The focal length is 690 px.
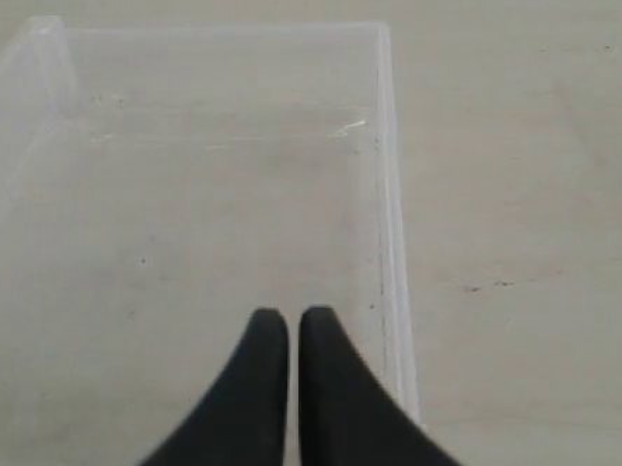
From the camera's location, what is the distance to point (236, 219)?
0.39 m

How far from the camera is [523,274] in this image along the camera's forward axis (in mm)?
347

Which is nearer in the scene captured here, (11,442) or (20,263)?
(11,442)

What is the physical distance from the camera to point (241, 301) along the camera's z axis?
0.35 metres

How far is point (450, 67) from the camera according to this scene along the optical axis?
49.4 centimetres

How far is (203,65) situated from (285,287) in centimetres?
19.9

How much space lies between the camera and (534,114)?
44.5 cm

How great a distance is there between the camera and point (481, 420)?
0.956ft

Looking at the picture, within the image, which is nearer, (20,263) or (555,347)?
(555,347)

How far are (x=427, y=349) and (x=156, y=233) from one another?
16.5cm

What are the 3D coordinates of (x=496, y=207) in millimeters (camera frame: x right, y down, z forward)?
(102, -14, 383)

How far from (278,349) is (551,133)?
1.213ft

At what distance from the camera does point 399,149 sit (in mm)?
429

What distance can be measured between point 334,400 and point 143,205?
0.34 metres

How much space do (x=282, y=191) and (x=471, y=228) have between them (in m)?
0.11

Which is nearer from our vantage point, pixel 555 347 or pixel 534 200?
pixel 555 347

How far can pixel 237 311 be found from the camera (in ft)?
1.13

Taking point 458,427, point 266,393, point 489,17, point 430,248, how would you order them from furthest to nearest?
point 489,17 > point 430,248 > point 458,427 > point 266,393

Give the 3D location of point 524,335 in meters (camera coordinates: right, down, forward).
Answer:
(0.097, 0.046, 0.322)

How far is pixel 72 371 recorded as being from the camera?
12.79 inches

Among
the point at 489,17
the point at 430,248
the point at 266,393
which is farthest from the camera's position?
the point at 489,17

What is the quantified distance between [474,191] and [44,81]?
29.7 cm

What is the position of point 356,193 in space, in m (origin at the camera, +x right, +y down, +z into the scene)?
(0.027, -0.023, 0.402)
